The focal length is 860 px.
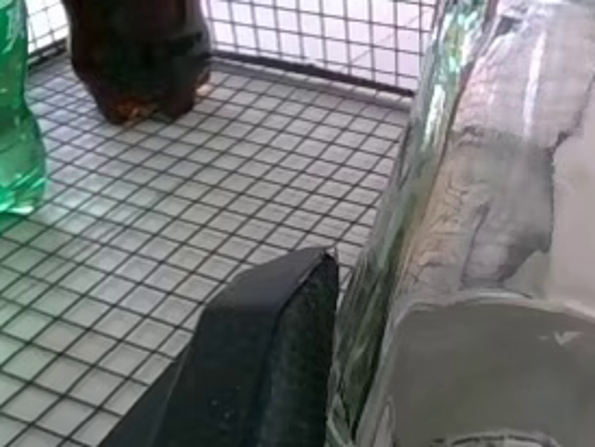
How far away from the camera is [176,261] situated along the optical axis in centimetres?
31.2

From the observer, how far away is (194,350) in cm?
7.7

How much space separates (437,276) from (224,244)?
0.766 ft

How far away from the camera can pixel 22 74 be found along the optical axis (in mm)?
310

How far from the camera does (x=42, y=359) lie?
273 mm

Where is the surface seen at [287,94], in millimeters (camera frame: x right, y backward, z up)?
(-3, -424, 63)

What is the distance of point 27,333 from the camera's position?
0.284 metres

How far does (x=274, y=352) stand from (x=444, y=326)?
20 mm

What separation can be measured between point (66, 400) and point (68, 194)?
0.115m

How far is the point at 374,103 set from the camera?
1.352 ft

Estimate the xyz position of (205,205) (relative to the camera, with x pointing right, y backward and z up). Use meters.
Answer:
(-0.034, -0.343, 0.007)

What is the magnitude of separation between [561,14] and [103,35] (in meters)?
0.314

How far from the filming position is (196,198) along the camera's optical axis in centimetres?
34.8

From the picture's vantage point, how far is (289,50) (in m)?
0.458

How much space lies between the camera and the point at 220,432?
0.217 ft

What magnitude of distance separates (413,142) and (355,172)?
267 millimetres

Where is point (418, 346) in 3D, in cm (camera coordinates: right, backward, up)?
(1.3, -9.0, -1.3)
